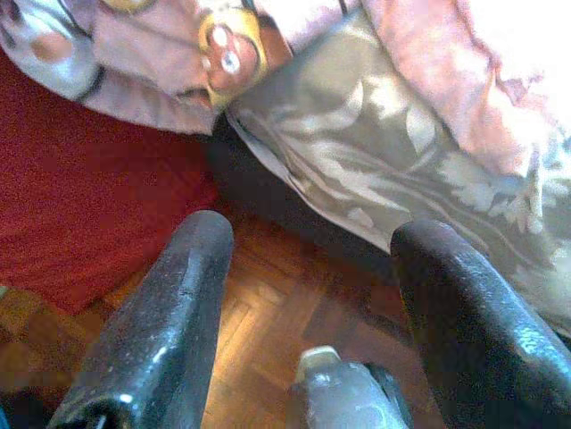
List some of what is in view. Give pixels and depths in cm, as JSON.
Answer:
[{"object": "wood floor", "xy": [260, 295], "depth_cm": 64.8}]

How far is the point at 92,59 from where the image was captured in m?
0.345

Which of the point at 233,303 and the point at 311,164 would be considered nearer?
the point at 311,164

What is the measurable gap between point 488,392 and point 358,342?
578 millimetres

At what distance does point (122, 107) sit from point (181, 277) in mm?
377

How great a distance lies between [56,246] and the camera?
497 mm

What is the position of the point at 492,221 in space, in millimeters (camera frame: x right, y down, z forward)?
(191, 5, 329)

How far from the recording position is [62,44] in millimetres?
328

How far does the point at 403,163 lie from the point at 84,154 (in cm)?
37.9

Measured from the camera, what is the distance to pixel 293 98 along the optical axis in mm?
342

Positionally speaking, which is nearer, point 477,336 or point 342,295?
point 477,336

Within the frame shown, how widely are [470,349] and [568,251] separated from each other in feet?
1.059

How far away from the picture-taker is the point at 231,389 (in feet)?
1.971

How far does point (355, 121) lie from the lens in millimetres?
327

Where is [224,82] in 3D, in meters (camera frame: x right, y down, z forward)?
(-0.048, -0.105, 0.286)

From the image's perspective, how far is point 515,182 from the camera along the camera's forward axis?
0.935 ft

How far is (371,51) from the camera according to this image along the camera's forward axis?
0.982 feet

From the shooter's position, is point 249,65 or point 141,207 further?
point 141,207
